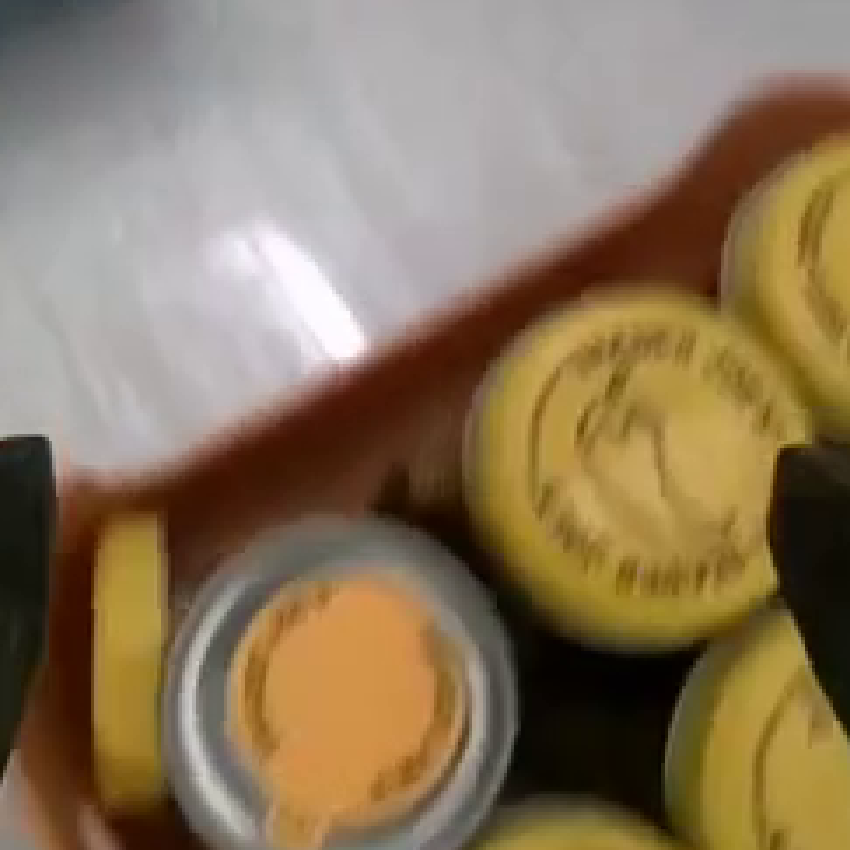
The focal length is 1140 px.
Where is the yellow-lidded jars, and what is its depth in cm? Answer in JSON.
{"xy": [631, 470], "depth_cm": 16.1}
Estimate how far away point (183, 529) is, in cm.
24.2
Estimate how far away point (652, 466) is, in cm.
16.2
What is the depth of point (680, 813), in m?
0.155
